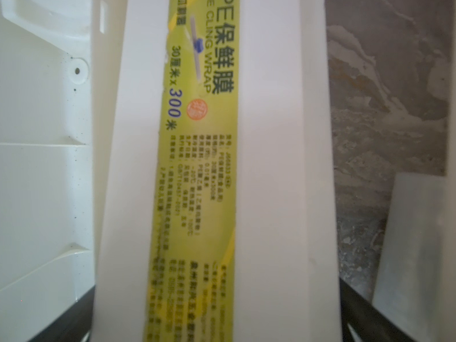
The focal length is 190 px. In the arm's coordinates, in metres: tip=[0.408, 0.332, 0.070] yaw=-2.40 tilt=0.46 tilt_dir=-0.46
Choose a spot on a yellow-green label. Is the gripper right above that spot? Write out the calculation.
Yellow-green label: pixel (191, 276)
Where the gripper would land: (222, 277)
Error right in the image ≈ -0.006 m
Error up in the image ≈ 0.017 m
Image right, in the arm's axes = (cos(yaw), sin(yaw)) = (cos(-2.40), sin(-2.40)) = (-0.737, -0.675)
Image up, in the arm's axes = (-sin(yaw), cos(yaw)) = (0.675, -0.737)
Move = error right · image right + error up · image up = -0.006 · (-0.737, -0.675) + 0.017 · (0.675, -0.737) = (0.016, -0.008) m
New position = tip + move = (0.408, 0.332) + (0.016, -0.008) = (0.424, 0.324) m
Length of the move = √(0.016² + (-0.008)²) = 0.018 m
Lined up (within 0.02 m)? 0.018 < 0.02, so yes
